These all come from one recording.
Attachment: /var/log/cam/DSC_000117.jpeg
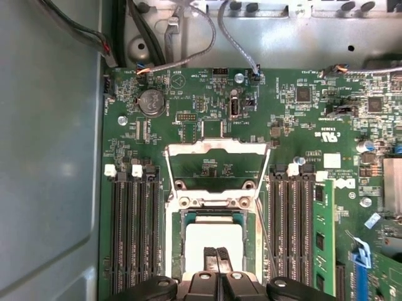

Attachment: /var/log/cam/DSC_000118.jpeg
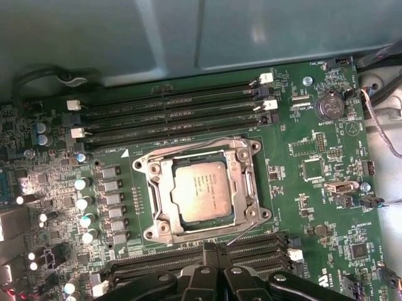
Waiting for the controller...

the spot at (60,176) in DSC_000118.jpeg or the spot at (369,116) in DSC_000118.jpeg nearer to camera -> the spot at (60,176) in DSC_000118.jpeg
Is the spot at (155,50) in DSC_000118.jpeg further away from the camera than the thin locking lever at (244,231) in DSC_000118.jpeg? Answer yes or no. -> no
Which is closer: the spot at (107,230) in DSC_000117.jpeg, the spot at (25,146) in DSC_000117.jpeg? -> the spot at (25,146) in DSC_000117.jpeg
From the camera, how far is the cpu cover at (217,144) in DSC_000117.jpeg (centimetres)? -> 14.2 cm
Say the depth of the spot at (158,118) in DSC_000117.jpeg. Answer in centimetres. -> 20.2 cm
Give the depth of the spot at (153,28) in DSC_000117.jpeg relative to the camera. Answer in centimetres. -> 22.5 cm
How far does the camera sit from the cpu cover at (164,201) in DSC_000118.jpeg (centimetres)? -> 19.1 cm
